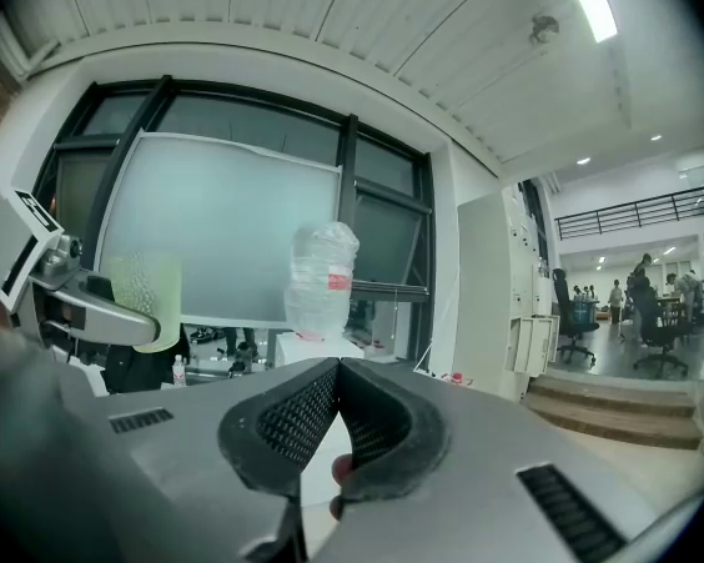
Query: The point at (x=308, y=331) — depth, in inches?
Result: ~26 in.
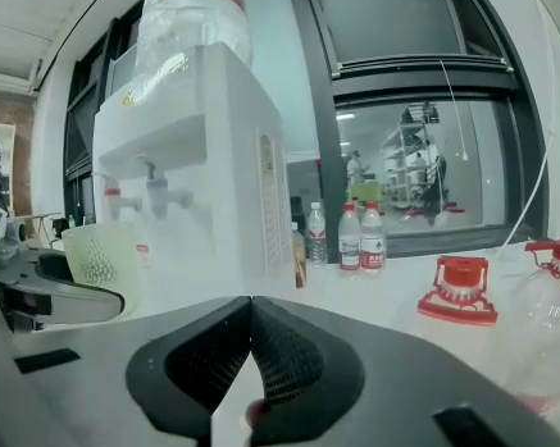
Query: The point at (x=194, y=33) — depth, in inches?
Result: ~8 in.
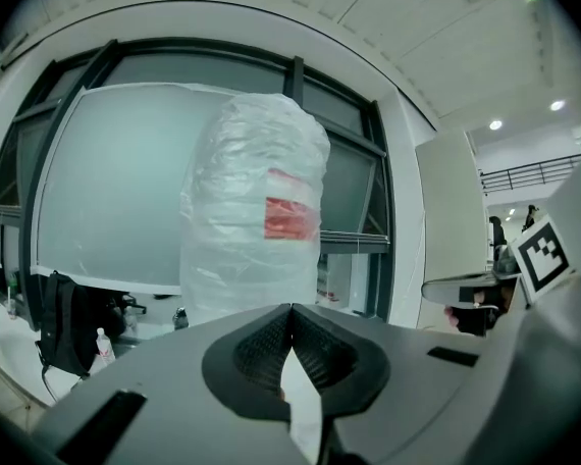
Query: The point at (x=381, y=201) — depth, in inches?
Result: ~48 in.
